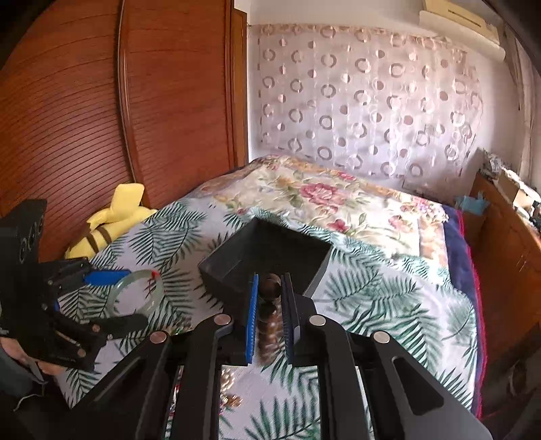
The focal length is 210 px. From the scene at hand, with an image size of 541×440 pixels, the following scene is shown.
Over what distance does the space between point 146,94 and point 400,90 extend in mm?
1892

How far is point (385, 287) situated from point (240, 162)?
1.491m

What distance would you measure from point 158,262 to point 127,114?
0.749m

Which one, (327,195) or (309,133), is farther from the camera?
(309,133)

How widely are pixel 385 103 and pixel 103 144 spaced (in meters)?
2.040

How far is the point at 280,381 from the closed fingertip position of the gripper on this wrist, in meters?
0.136

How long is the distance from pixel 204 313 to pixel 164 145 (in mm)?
944

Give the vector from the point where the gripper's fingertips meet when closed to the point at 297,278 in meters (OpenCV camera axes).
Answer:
(0.038, 0.033, 0.156)

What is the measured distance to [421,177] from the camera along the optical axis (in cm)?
154.8

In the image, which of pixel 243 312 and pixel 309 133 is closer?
pixel 243 312

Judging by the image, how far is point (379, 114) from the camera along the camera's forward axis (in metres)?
1.489

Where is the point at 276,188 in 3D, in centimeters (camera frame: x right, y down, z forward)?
(3.7, -21.8, 113.6)

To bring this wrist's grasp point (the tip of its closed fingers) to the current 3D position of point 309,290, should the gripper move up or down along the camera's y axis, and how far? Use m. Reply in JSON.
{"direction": "down", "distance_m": 0.034}

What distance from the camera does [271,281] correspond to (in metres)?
0.114

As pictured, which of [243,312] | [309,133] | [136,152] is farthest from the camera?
[309,133]

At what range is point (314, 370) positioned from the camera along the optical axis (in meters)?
0.186

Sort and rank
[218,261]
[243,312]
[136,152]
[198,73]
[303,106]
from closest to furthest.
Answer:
[243,312] < [218,261] < [136,152] < [198,73] < [303,106]

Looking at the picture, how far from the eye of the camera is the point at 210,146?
46.35 inches

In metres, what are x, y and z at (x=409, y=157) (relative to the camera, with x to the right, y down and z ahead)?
(1.298, -0.659, 1.538)

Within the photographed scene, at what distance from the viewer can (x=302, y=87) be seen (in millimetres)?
1691

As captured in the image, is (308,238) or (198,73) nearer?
(308,238)

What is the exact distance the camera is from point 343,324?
0.232 m

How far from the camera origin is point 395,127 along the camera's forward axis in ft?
4.832

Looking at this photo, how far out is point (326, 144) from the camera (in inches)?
75.34

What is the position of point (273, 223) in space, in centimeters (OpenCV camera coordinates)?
(0.5, -0.6, 30.7)

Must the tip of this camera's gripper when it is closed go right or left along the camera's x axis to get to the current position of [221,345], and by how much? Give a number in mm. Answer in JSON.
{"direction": "left", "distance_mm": 19}

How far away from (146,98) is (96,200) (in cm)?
50.7
